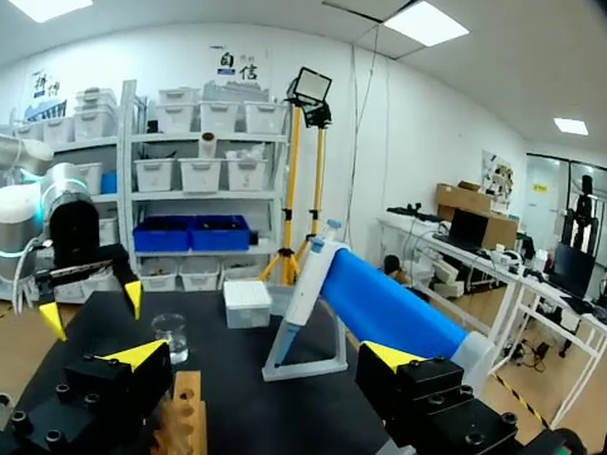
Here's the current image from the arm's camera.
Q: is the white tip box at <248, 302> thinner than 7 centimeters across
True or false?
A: false
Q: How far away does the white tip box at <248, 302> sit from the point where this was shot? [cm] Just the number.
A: 59.7
